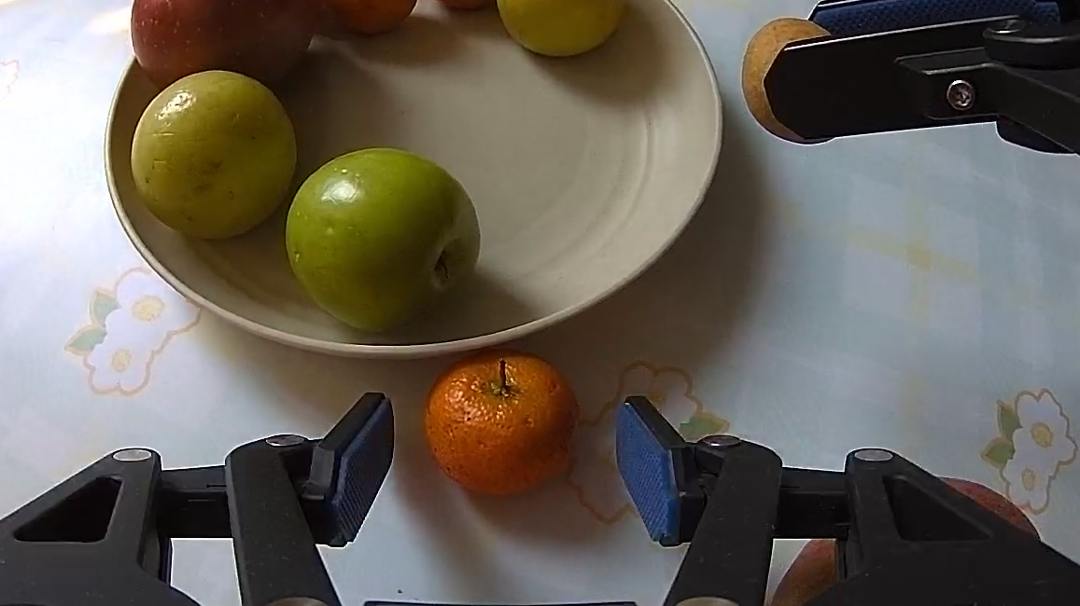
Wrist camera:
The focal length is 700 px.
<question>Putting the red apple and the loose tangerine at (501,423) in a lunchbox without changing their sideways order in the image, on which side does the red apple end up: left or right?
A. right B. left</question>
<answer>B</answer>
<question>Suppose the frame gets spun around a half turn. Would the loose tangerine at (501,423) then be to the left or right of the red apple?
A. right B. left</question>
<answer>B</answer>
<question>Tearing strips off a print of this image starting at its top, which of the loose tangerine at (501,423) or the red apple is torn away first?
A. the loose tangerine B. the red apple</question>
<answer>B</answer>
